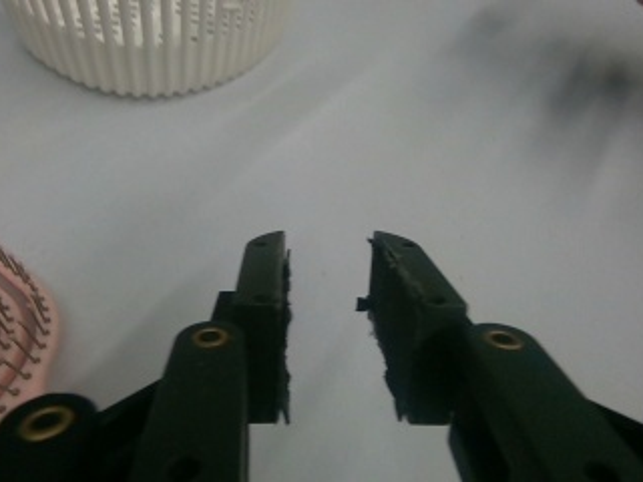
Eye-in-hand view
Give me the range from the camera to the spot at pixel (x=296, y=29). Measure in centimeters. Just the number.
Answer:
27.6
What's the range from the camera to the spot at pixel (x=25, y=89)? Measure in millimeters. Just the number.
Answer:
195
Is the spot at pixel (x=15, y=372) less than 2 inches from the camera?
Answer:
nope
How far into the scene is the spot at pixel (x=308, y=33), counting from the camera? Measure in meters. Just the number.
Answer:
0.276
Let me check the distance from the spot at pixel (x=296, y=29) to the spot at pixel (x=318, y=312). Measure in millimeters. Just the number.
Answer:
194
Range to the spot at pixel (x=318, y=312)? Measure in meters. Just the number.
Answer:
0.173
